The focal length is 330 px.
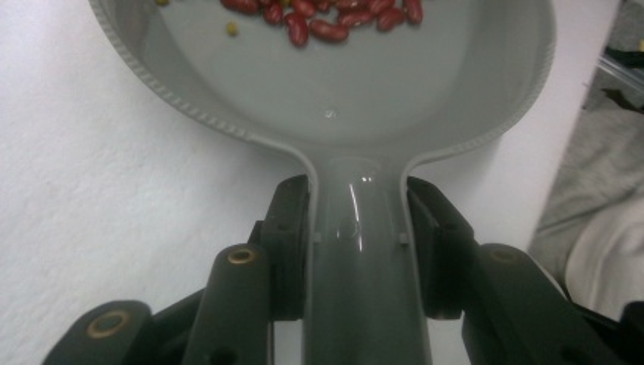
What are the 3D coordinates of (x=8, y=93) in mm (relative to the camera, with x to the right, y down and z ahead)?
(-117, -33, 122)

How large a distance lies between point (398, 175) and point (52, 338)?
11.9 centimetres

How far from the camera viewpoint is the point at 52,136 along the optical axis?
0.121 meters

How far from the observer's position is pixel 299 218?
0.077 m

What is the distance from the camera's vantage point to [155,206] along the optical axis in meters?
0.120

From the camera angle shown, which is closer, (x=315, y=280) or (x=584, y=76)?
(x=315, y=280)

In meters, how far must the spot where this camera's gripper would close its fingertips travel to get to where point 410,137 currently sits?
0.032

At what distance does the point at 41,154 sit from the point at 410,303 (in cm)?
13.4

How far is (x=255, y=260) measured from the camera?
0.219 ft

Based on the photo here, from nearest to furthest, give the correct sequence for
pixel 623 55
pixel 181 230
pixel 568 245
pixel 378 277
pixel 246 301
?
pixel 246 301 → pixel 378 277 → pixel 181 230 → pixel 568 245 → pixel 623 55

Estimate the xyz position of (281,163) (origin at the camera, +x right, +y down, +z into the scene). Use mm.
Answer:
(-15, -7, 121)

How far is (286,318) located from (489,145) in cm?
12.9

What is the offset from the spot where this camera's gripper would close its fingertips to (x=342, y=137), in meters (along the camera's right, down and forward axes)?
(-0.002, -0.024, 0.006)

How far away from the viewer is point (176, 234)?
0.389 ft

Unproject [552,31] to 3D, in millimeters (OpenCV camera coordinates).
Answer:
(86, -57, 122)

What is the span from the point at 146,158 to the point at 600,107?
39.3 centimetres

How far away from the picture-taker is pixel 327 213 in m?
0.087

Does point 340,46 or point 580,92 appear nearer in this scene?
point 340,46

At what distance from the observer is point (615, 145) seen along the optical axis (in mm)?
297

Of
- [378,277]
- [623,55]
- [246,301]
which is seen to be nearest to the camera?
[246,301]

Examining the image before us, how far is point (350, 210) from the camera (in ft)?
0.285

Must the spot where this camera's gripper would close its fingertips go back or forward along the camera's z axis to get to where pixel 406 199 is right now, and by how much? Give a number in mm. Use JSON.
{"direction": "back", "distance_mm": 26}

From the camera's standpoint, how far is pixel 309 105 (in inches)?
4.89

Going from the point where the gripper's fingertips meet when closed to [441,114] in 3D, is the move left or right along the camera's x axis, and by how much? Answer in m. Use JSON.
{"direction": "right", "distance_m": 0.036}

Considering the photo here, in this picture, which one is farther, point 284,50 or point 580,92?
point 580,92

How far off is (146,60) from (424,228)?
0.090m

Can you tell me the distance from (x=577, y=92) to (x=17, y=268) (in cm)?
25.7
